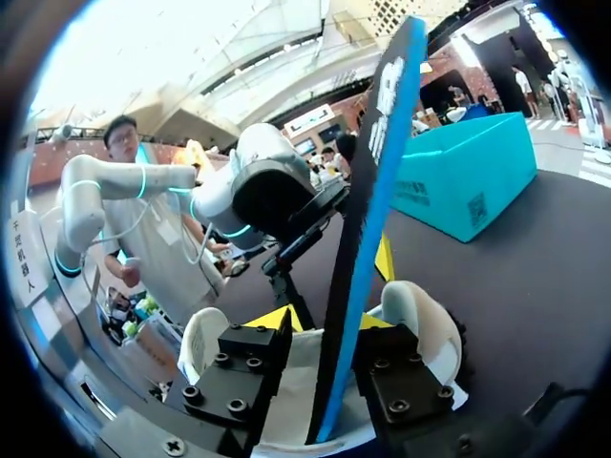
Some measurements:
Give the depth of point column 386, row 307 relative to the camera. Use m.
I'd estimate 0.11 meters.
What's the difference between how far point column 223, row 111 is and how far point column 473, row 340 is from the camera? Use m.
The gap is 5.05 meters.
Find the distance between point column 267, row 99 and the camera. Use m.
5.67 meters or so.
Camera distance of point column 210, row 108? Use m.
Point column 210, row 108 sits about 4.73 meters away.
